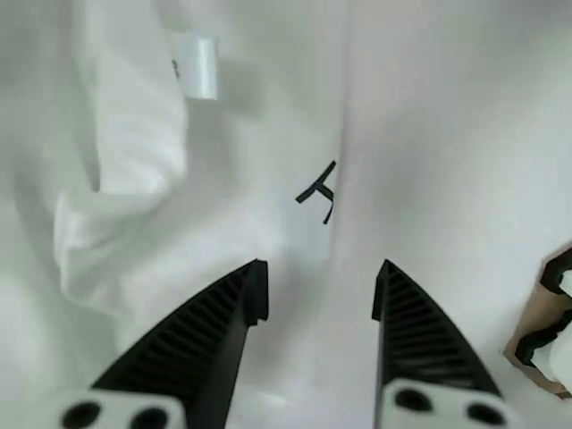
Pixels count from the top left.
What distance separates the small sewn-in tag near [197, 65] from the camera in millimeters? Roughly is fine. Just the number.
124
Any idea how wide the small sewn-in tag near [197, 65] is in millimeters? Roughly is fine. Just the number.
13
